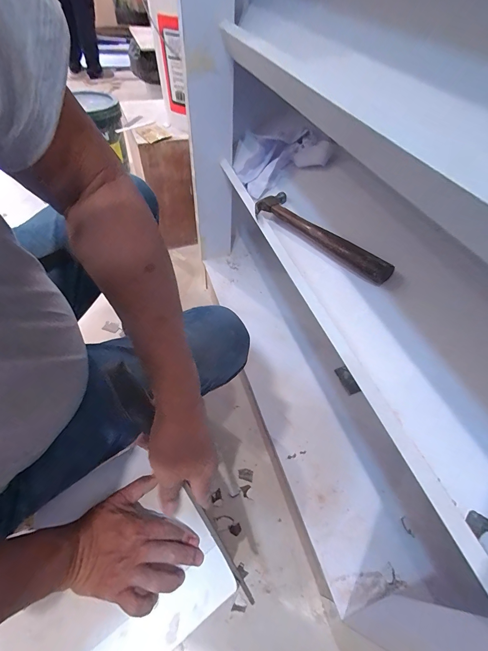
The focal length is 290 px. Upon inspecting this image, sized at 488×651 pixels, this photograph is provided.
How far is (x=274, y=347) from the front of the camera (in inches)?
32.55

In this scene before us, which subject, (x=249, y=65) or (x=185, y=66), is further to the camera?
(x=185, y=66)

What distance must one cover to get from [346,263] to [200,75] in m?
0.54

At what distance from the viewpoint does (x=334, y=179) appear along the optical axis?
63.8 centimetres

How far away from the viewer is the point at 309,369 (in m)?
0.78

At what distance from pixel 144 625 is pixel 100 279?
0.41 meters

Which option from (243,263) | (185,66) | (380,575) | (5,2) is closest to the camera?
(5,2)

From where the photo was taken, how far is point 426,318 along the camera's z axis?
0.51m

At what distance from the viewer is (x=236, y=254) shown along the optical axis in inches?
41.52

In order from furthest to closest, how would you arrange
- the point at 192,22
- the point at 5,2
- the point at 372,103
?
1. the point at 192,22
2. the point at 372,103
3. the point at 5,2

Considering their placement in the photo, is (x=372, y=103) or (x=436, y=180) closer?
(x=436, y=180)

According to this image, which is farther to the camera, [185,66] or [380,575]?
[185,66]

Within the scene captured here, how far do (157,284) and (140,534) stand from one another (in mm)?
321

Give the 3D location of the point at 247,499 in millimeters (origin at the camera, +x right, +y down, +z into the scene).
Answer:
(8, 401, 672)

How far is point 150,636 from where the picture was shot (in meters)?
0.35

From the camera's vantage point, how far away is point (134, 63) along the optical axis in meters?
1.80

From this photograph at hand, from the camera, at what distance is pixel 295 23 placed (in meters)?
0.50

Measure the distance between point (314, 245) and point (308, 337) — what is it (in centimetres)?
33.2

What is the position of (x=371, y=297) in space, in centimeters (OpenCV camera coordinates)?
(21.0, -4.6, 47.7)

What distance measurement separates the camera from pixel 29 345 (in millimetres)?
261

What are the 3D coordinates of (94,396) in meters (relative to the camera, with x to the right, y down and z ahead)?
(-0.204, 0.097, 0.397)

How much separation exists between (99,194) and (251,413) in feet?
2.13

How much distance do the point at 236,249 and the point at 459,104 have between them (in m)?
0.81
